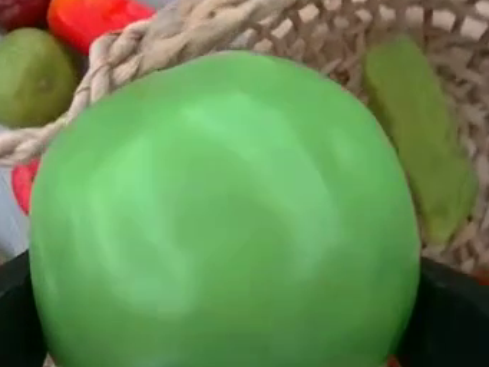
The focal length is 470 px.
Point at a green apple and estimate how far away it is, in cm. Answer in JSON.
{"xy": [225, 241], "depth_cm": 7.7}
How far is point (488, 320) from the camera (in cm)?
7.1
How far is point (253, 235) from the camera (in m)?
0.077
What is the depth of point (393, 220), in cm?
8.4
